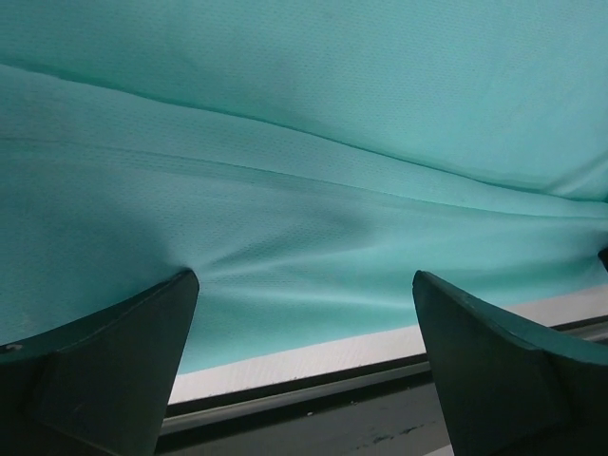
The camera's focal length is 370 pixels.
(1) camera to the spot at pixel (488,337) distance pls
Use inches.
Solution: Estimated at 3.4 in.
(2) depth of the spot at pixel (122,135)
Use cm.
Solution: Roughly 11.0 cm from the viewpoint.
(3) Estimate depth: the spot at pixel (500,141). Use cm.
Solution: Roughly 18.2 cm from the viewpoint.
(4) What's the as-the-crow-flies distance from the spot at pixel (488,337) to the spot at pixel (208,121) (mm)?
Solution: ~100 mm
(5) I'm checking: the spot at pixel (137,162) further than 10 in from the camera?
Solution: nope
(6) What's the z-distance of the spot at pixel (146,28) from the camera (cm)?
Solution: Approximately 9.8 cm.
